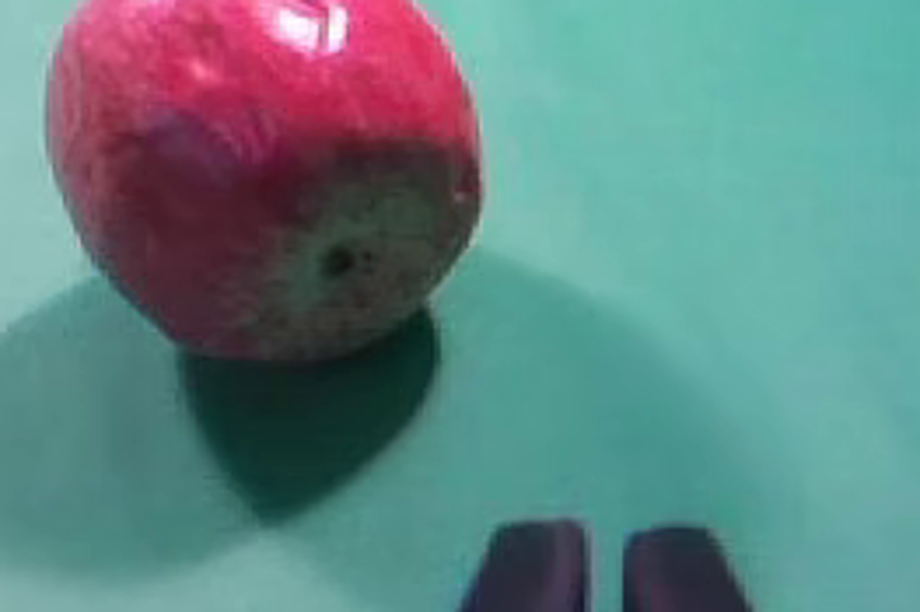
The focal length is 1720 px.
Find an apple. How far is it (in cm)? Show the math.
Pixel: (264, 141)
Opposite edges: (82, 236), (448, 53)
Span in the image = sqrt((448 - 82)^2 + (236 - 53)^2) = 409 px
Real span ≈ 7.2 cm
Distance = focal length * real span / span in the image = 1720 * 7.2 / 409 = 30.3 cm
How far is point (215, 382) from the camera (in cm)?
33.1
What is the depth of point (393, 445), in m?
0.32
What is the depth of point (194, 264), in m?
0.29
